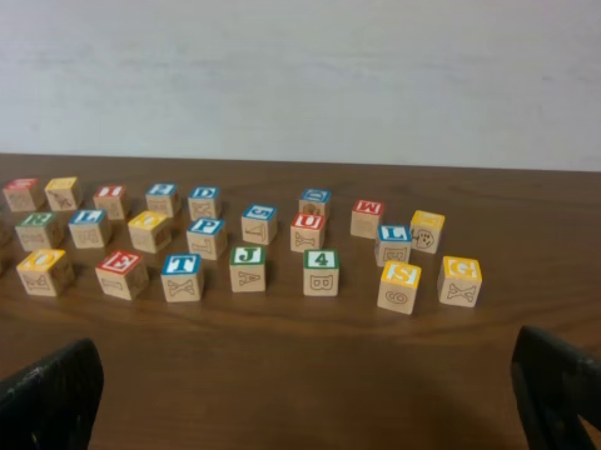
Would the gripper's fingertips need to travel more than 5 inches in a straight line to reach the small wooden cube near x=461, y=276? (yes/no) yes
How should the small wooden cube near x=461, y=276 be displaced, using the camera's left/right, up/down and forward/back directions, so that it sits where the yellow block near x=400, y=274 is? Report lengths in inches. left 2.0 inches, up 0.1 inches, forward 0.1 inches
